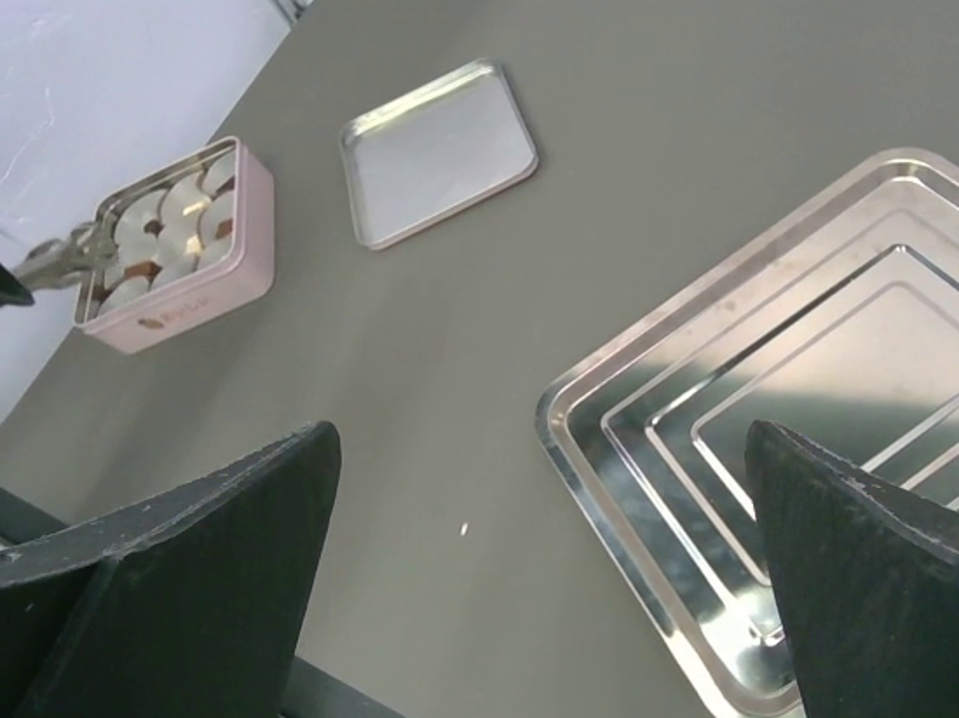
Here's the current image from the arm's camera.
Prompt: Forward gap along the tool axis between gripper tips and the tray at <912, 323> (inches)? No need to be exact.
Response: ~8 inches

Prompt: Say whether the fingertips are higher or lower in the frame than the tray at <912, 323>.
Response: lower

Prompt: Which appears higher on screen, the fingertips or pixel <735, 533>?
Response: the fingertips

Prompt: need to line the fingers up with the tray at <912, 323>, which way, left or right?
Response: right

